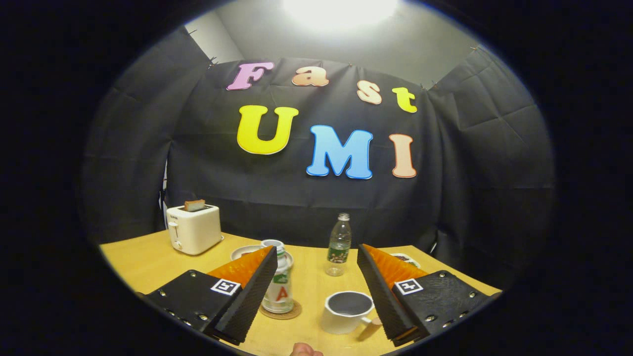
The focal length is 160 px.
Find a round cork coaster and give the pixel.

round cork coaster not visible

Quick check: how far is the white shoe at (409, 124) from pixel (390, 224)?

no white shoe in view

